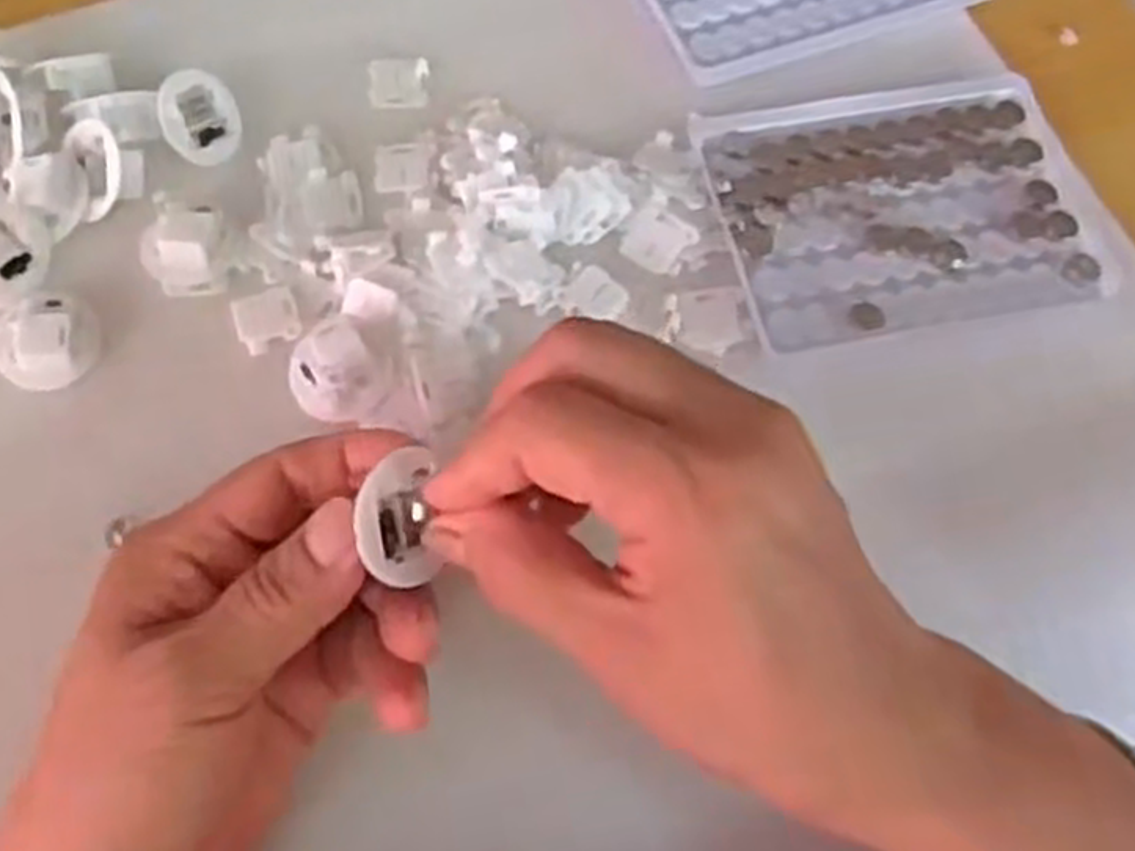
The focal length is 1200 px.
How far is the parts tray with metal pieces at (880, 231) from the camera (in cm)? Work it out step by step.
Edge pixels: (734, 261), (1095, 199)
Real size ≈ 12.6 cm
Apparent size = √((1095 - 734)² + (261 - 199)²) = 366 px
Distance = focal length × real size / apparent size = 1200 × 12.6 / 366 = 41.3 cm
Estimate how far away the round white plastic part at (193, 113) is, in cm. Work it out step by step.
Edge pixels: (197, 69), (197, 167)
Real size ≈ 3.3 cm
Apparent size = 167 - 69 = 98 px
Distance = focal length × real size / apparent size = 1200 × 3.3 / 98 = 40.4 cm
